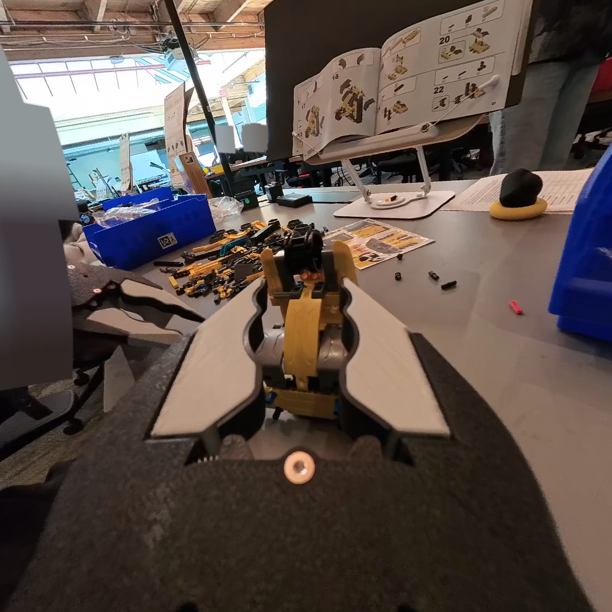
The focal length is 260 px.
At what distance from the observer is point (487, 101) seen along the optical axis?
0.352 meters

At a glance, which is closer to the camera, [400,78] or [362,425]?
[362,425]

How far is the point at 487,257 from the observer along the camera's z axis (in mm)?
318

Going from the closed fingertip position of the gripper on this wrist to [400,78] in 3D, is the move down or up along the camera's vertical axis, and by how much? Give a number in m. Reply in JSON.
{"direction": "up", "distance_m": 0.334}

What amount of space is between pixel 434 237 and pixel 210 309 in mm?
356

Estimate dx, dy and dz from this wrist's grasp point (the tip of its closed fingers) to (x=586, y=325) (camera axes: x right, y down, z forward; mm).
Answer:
(206, 29, 35)

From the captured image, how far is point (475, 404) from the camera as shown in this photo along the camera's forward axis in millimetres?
69

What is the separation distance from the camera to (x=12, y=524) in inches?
7.99

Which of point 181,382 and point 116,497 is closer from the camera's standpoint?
point 116,497

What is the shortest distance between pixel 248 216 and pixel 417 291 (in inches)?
26.22

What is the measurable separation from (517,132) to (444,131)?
1.107m

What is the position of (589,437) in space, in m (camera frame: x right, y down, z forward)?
(0.160, 0.074, 0.145)

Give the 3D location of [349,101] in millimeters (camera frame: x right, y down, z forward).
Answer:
(73, -343, 431)

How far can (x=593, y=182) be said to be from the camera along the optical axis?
0.586ft

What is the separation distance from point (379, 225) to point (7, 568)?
1.879 ft

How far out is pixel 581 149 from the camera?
2.633 metres

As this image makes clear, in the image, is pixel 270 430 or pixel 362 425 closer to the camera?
pixel 362 425

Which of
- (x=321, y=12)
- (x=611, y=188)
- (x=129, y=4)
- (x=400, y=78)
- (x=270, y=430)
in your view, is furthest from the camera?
(x=129, y=4)

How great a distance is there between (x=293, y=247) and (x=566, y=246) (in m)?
0.181

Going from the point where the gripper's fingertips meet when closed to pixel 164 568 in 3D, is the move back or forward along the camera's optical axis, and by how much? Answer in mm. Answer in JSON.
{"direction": "back", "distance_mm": 113}

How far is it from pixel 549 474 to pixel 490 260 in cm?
24.6

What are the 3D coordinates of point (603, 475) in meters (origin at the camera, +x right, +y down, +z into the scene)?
(0.151, 0.086, 0.130)

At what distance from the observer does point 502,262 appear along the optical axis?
30.3 cm

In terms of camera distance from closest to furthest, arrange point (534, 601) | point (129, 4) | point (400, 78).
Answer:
point (534, 601), point (400, 78), point (129, 4)

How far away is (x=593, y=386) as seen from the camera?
167 mm

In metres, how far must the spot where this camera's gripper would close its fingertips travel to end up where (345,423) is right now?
0.090

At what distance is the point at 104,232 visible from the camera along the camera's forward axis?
560 mm
